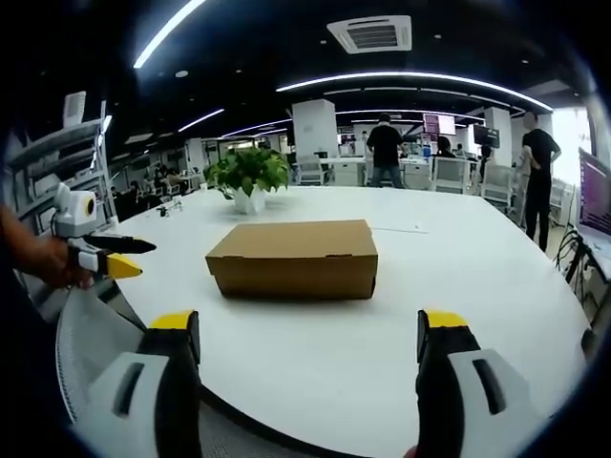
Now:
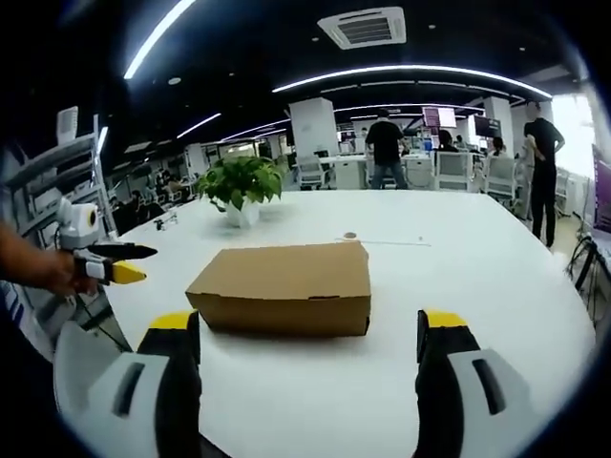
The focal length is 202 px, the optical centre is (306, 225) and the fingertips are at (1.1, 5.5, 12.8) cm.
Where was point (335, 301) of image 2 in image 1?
[347, 260]
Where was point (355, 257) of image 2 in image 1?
[362, 230]
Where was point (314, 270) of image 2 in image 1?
[327, 238]
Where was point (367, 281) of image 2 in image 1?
[374, 246]
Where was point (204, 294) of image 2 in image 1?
[226, 257]
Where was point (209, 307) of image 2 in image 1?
[228, 272]
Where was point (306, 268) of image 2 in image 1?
[320, 237]
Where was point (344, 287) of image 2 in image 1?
[355, 250]
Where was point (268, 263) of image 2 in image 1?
[285, 234]
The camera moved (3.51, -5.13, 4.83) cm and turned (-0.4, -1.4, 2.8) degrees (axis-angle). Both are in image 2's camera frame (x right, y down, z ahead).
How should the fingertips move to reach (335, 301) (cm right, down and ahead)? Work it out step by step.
Match in image 1: (347, 260)
Lens distortion: too large to triangulate
Estimated depth ≈ 24.6 cm
Right of the camera ≈ 3.8 cm
Down from the camera ≈ 9.9 cm
Offset = (right, down, depth) − fingertips = (3.8, 9.9, 24.6) − (1.1, 5.5, 12.8) = (2.7, 4.4, 11.8) cm
Between the fingers? no
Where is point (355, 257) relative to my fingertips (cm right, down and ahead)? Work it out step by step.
Match in image 1: (362, 230)
Lens distortion: small
Corrected for the turn = (362, 230) rotated by (0.4, 1.4, -2.8) degrees = (367, 226)
Shift in y = 226 − 257 = -31 px
Pixels from centre = 226 − 225 = 1 px
Depth = (focal length × move down − pixels from centre × move ahead) ÷ shift = (202 × (-5.13) − 1 × 4.83) ÷ (-31) = (-1036.26 − 4.83) ÷ (-31) = -1041.09 ÷ (-31) = 33.6 cm
Right of the camera ≈ 8.5 cm
Down from the camera ≈ 5.4 cm
Offset = (right, down, depth) − fingertips = (8.5, 5.4, 33.6) − (1.1, 5.5, 12.8) = (7.4, -0.1, 20.8) cm
Between the fingers? no
